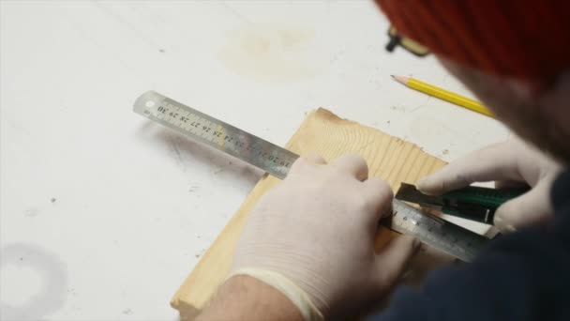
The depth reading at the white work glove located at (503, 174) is 22 in.
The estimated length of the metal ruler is 12 in.
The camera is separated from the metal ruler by 24 in.
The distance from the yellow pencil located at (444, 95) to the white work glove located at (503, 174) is 6 in.
